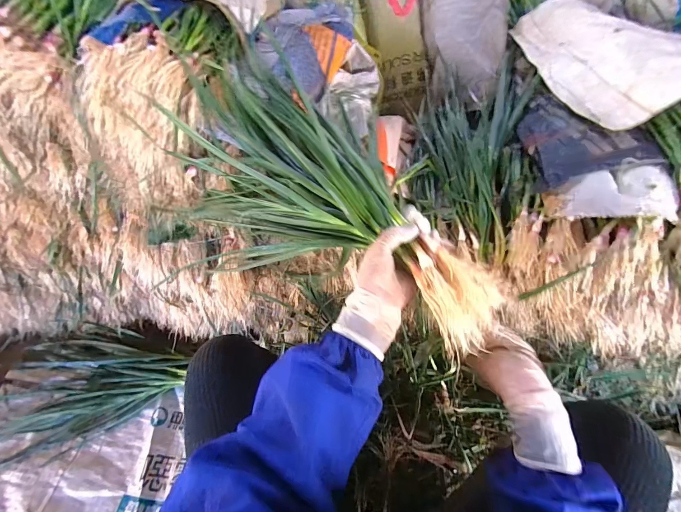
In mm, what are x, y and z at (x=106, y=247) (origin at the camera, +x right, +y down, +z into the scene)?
(-467, -18, 655)

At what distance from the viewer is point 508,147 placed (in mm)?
680

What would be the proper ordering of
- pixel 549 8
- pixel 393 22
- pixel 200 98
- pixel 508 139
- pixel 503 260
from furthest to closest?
pixel 393 22, pixel 549 8, pixel 508 139, pixel 503 260, pixel 200 98

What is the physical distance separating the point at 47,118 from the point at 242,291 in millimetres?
416

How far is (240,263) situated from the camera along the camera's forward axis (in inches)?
23.14

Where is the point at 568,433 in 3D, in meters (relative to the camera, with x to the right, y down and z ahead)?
(0.222, 0.173, 0.320)

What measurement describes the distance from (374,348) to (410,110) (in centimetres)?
63.9

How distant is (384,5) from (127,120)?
793 millimetres

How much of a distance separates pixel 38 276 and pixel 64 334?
9.56 inches

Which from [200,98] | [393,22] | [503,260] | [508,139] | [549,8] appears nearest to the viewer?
[200,98]

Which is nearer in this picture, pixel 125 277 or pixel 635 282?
pixel 635 282

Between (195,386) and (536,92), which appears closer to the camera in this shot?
(195,386)

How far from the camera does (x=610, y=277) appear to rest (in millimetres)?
486

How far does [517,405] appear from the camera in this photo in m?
0.329

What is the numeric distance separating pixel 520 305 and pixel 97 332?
1100 mm

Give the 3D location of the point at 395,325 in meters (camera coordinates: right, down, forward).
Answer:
(0.062, 0.079, 0.372)

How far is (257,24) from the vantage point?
575 millimetres

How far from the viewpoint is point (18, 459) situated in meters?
0.778

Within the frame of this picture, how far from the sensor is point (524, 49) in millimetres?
777

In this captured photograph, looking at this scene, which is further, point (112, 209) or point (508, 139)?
point (508, 139)

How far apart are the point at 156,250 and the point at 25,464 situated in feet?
2.152

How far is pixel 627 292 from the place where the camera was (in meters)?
0.481

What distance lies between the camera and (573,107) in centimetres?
61.0
